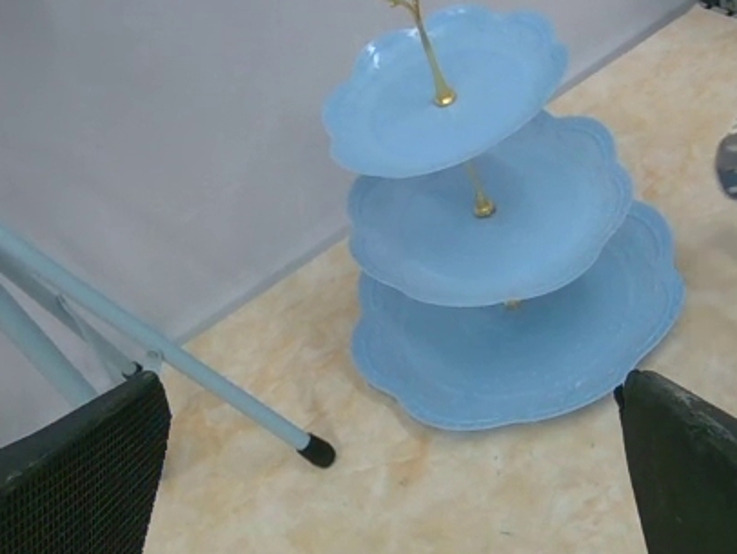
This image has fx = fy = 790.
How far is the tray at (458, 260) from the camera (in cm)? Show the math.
Actual span ≈ 19.1 cm
Edge pixels: (363, 268), (627, 173)
Apparent span = sqrt((627 - 363)^2 + (268 - 173)^2) = 281 px
Distance = focal length * actual span / apparent span = 790 * 19.1 / 281 = 53.7 cm
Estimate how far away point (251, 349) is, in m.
0.69
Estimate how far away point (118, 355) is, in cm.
69.8
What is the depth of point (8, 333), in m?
0.50
